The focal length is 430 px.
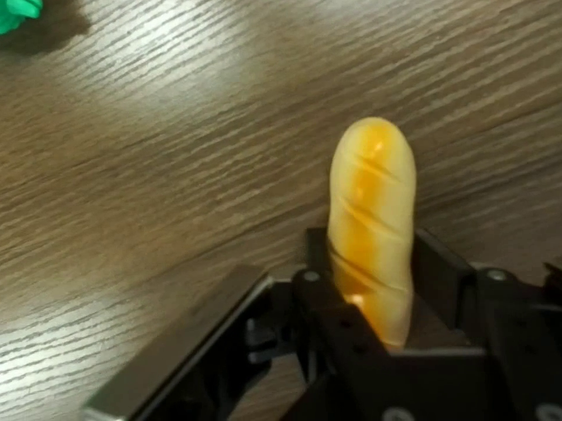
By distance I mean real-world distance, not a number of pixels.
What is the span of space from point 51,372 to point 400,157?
0.19 metres

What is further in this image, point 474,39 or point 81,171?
point 81,171

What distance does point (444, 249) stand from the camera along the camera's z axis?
0.484ft

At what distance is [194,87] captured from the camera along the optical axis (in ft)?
0.56

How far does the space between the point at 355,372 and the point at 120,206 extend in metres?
0.14

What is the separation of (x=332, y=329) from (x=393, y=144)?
76mm

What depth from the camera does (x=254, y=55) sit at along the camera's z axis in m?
0.17

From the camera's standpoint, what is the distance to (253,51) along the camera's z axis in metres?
0.17

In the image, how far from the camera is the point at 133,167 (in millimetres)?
181

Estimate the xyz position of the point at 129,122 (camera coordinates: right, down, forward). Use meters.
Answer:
(-0.061, -0.036, 0.178)

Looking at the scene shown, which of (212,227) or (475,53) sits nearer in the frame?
(475,53)

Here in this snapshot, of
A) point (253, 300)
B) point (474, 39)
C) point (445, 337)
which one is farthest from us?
point (445, 337)

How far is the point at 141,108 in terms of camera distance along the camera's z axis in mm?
176

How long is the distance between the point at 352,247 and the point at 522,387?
0.08m

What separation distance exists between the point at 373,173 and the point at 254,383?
77 millimetres

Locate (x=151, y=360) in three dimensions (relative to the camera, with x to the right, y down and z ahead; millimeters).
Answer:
(-28, 32, 94)

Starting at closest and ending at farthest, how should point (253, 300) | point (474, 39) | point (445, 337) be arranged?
point (253, 300)
point (474, 39)
point (445, 337)

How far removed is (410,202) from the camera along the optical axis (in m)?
0.15

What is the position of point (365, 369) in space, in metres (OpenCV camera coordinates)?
(0.016, 0.031, 0.082)

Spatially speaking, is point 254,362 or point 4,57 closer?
point 254,362

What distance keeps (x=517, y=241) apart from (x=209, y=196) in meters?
0.12

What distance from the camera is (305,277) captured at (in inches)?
5.00

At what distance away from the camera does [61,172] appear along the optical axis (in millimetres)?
186
